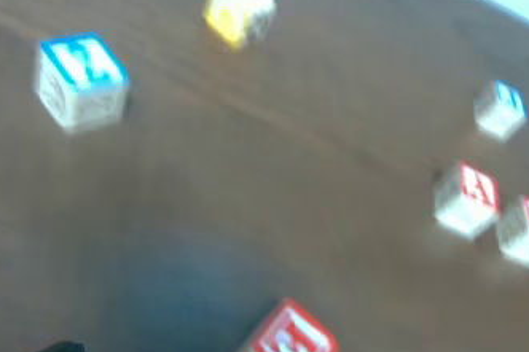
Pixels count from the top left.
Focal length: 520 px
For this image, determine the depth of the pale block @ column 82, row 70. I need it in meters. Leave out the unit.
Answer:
0.237
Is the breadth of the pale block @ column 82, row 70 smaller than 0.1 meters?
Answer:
Yes.
